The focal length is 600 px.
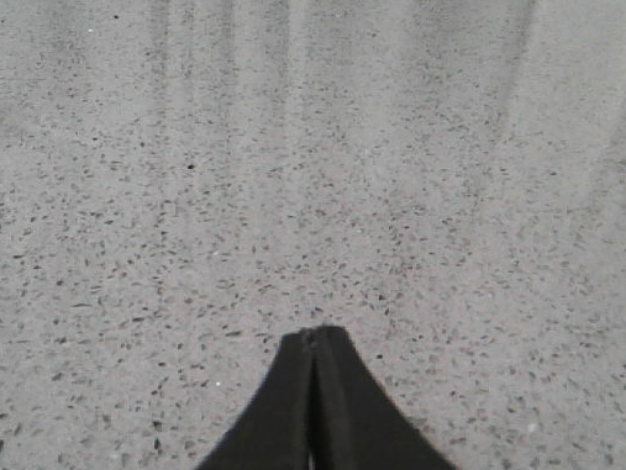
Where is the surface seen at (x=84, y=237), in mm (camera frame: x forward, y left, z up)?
(209, 78, -1)

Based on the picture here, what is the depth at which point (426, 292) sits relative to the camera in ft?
0.646

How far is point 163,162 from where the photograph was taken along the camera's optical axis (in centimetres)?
24.8

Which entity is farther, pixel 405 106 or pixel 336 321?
pixel 405 106

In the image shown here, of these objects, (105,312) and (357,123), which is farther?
(357,123)

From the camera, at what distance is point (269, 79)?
1.032 ft

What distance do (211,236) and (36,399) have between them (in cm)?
7.7

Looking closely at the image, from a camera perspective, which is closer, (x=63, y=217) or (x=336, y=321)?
(x=336, y=321)

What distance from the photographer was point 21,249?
0.203 meters

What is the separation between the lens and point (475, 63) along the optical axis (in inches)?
13.60

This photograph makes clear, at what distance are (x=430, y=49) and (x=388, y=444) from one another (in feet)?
1.049

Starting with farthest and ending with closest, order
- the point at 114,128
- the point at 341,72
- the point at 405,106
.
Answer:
the point at 341,72, the point at 405,106, the point at 114,128

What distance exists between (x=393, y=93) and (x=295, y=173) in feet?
0.303

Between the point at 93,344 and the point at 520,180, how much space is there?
6.93 inches

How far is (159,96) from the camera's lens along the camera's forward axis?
29.3cm

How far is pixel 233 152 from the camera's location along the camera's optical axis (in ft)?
0.844

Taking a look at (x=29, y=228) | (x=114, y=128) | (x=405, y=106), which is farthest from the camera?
(x=405, y=106)

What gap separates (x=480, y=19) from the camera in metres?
0.405

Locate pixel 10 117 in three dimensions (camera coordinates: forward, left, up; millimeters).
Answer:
(269, 134, 52)

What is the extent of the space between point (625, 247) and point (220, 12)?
283 mm

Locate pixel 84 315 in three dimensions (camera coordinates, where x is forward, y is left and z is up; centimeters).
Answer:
(18.2, 6.8, -2.4)

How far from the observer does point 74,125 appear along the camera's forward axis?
0.267m

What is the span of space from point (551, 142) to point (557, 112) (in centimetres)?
3.3
